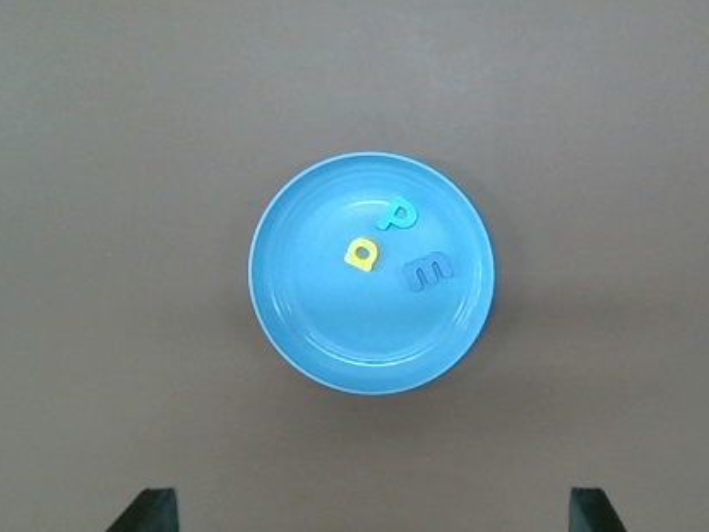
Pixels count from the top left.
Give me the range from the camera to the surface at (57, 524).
0.626 metres
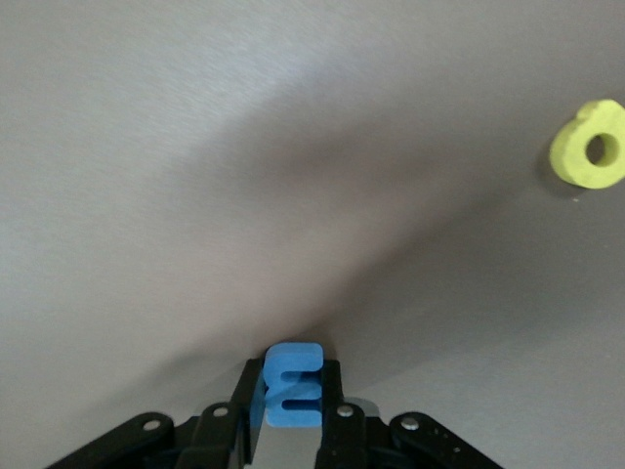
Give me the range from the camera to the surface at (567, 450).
0.168 metres
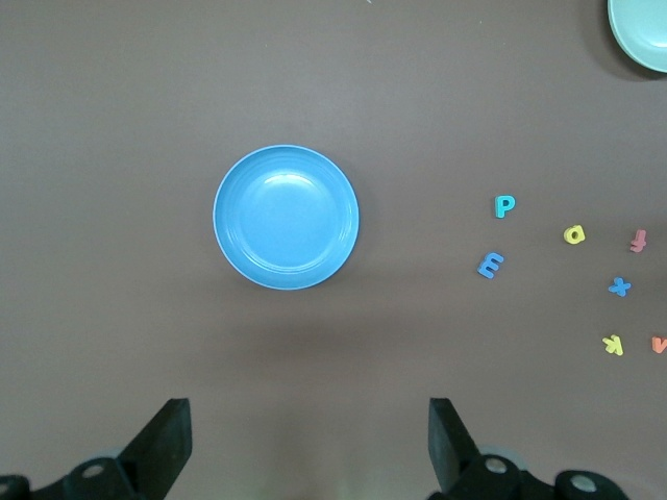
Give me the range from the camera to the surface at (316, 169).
0.554 metres
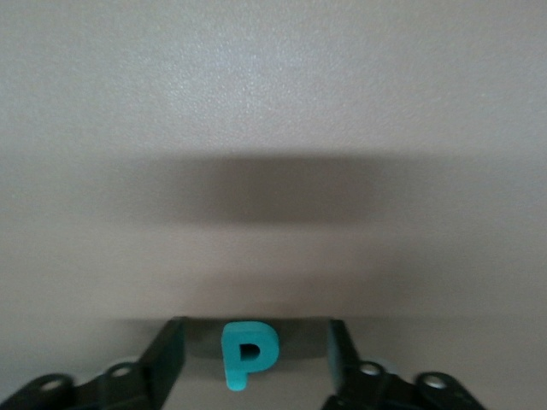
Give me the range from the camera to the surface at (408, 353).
0.158 metres
